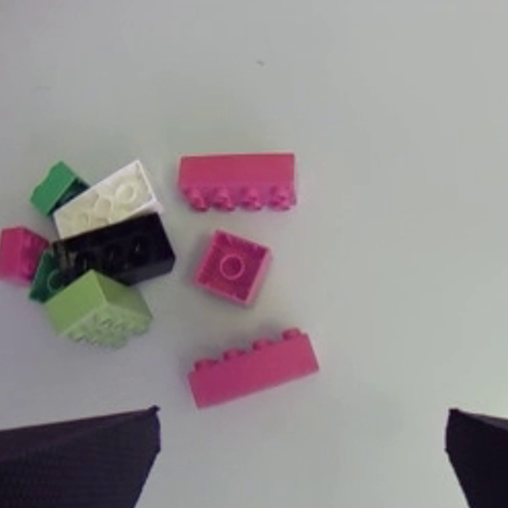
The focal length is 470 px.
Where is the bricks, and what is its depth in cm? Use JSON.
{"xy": [254, 367], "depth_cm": 22.3}
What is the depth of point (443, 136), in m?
0.272
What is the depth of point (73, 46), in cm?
30.1
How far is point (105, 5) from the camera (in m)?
0.307
